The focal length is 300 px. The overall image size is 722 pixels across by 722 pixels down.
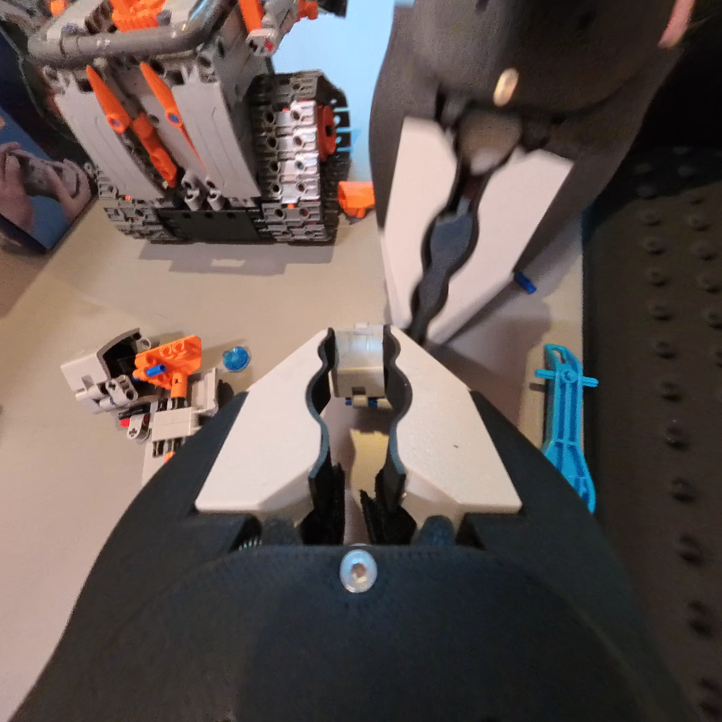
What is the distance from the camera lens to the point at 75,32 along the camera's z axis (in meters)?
0.137

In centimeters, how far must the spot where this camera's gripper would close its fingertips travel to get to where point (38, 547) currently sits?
20.5

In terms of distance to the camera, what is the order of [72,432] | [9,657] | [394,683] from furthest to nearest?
[72,432], [9,657], [394,683]

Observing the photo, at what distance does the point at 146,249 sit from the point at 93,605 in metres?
0.265

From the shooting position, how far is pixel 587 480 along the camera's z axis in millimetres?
137

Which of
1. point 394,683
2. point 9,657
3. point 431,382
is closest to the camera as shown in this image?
point 394,683

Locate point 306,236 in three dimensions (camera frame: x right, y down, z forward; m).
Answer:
(-0.037, -0.085, 0.206)

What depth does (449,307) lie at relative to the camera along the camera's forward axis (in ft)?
0.479

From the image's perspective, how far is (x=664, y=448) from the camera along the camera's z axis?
0.429 feet

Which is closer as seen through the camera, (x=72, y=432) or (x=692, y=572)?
(x=692, y=572)

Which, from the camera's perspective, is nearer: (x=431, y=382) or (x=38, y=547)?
(x=431, y=382)

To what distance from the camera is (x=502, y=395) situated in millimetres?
167

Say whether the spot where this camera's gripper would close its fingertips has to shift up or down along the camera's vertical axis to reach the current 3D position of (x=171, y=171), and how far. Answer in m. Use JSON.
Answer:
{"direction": "up", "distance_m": 0.100}

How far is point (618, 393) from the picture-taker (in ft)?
0.478

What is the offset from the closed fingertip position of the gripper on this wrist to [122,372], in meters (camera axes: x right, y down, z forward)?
(-0.132, 0.022, 0.016)

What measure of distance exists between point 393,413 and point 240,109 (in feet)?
0.613

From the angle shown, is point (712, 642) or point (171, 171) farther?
point (171, 171)

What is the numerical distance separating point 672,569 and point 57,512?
0.289m

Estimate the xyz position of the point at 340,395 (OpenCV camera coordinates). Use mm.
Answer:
(-10, 17, 146)

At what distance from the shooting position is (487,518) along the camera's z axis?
6.1cm

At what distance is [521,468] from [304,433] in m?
0.053

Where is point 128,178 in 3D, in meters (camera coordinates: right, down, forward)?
(-0.137, -0.107, 0.178)

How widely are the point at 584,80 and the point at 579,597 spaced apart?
0.138 meters

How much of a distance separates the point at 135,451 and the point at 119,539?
0.484 feet

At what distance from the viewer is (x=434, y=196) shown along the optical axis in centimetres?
12.5

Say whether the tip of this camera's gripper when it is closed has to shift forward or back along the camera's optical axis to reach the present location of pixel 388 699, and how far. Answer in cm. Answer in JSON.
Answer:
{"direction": "back", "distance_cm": 11.4}

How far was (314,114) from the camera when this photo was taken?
0.560 feet
